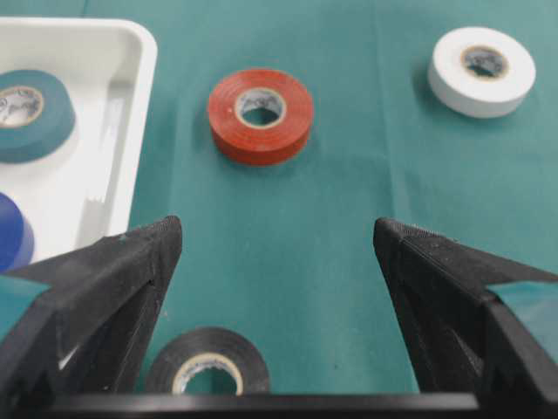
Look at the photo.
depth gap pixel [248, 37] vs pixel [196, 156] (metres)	0.06
